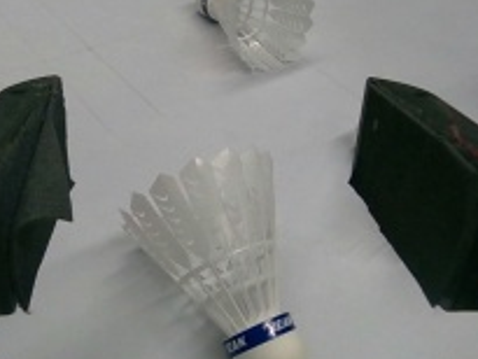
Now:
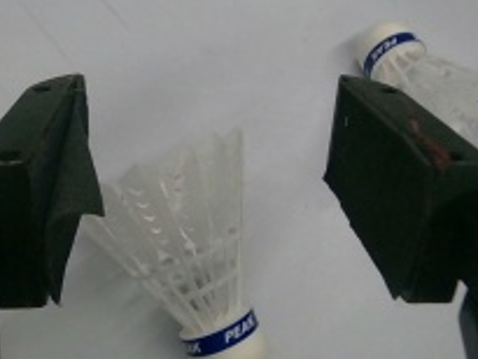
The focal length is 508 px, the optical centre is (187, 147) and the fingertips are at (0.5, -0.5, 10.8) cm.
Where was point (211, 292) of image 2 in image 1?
[248, 290]
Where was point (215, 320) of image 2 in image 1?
[253, 319]
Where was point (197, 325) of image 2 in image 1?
[235, 325]
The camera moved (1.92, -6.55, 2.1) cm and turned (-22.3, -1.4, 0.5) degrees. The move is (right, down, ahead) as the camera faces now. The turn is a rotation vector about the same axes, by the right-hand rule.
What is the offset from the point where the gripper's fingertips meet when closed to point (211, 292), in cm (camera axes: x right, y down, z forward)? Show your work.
In image 1: (248, 290)
Lens distortion: small
Corrected for the turn = (248, 290) rotated by (22.3, 1.4, -0.5) degrees = (259, 88)
Parallax in y = 88 − 292 = -204 px
Pixels from centre = 88 − 147 = -59 px
Depth = (focal length × move down − pixels from centre × move ahead) / parallax = (508 × (-6.55) − (-59) × 2.1) / (-204) = (-3327.4 − (-123.9)) / (-204) = -3203.5 / (-204) = 15.7 cm
Right of the camera = (x − centre x) × depth / focal length = (211 − 187) × 15.7 / 508 = 0.7 cm
Down from the camera = (y − centre y) × depth / focal length = (292 − 147) × 15.7 / 508 = 4.5 cm
Offset = (right, down, depth) − fingertips = (0.7, 4.5, 15.7) − (0.5, -0.5, 10.8) = (0.2, 5.0, 4.9) cm
If I closed now, would that point be between the fingertips? no
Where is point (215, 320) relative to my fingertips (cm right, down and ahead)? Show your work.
In image 1: (253, 319)
Lens distortion: small
Corrected for the turn = (253, 319) rotated by (22.3, 1.4, -0.5) degrees = (263, 115)
Parallax in y = 115 − 320 = -205 px
Pixels from centre = 115 − 147 = -32 px
Depth = (focal length × move down − pixels from centre × move ahead) / parallax = (508 × (-6.55) − (-32) × 2.1) / (-205) = (-3327.4 − (-67.2)) / (-205) = -3260.2 / (-205) = 15.9 cm
Right of the camera = (x − centre x) × depth / focal length = (215 − 187) × 15.9 / 508 = 0.9 cm
Down from the camera = (y − centre y) × depth / focal length = (320 − 147) × 15.9 / 508 = 5.4 cm
Offset = (right, down, depth) − fingertips = (0.9, 5.4, 15.9) − (0.5, -0.5, 10.8) = (0.4, 5.9, 5.1) cm
If I closed now, would that point be between the fingertips? no
